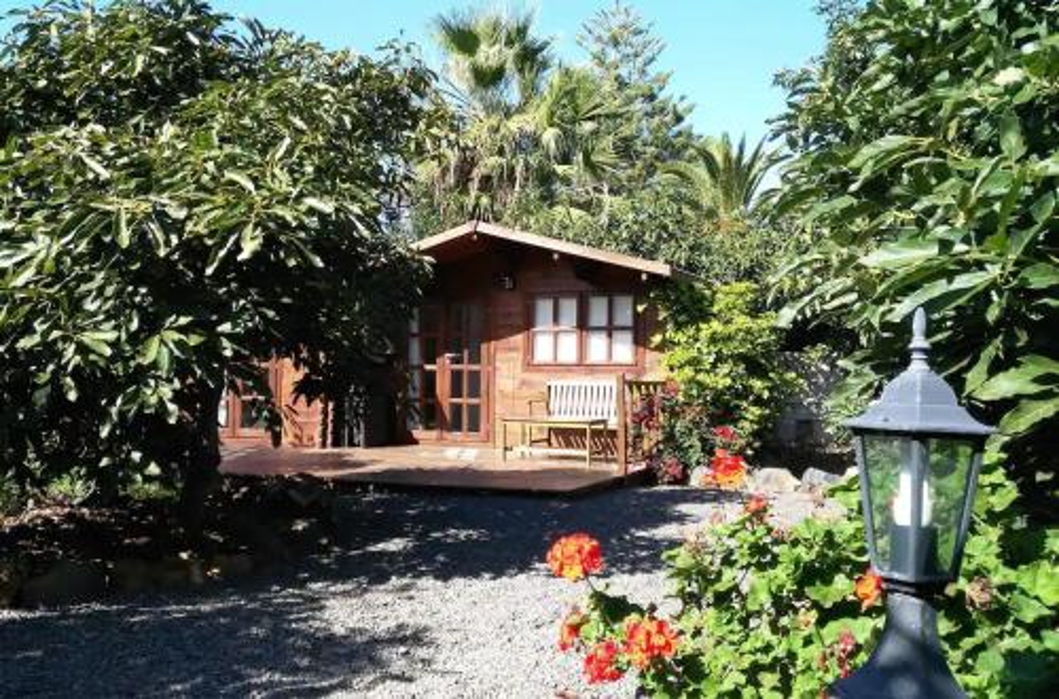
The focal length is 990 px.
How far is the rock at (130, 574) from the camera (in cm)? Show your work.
Opposite edges: (110, 576), (151, 576)
Real size ≈ 26.5 cm
Size in pixels = 151 − 110 = 41 px
Distance = focal length × real size / size in pixels = 990 × 26.5 / 41 = 639.9 cm
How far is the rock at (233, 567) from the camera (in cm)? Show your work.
Opposite edges: (209, 569), (253, 565)
Real size ≈ 30.7 cm
Size in pixels = √((253 − 209)² + (569 − 565)²) = 44 px
Distance = focal length × real size / size in pixels = 990 × 30.7 / 44 = 690.8 cm
